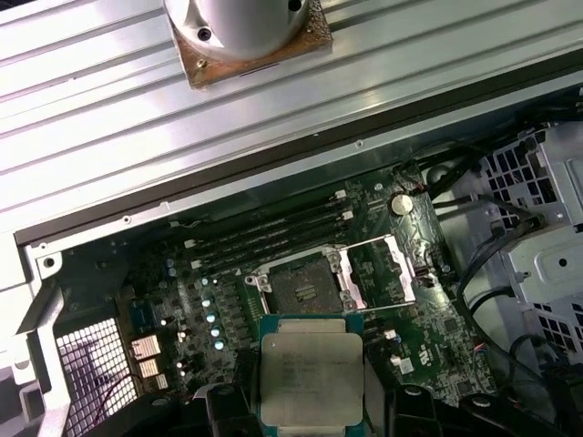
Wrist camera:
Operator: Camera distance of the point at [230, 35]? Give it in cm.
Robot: The depth is 33.6 cm.
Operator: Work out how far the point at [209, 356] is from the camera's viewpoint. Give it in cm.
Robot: About 34.1 cm from the camera.
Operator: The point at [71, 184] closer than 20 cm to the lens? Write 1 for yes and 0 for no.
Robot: 0
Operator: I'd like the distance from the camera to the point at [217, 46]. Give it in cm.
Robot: Close to 35.2 cm.
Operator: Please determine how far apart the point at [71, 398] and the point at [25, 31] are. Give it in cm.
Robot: My estimate is 39.4 cm.
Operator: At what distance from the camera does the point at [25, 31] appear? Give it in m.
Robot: Approximately 0.391 m.
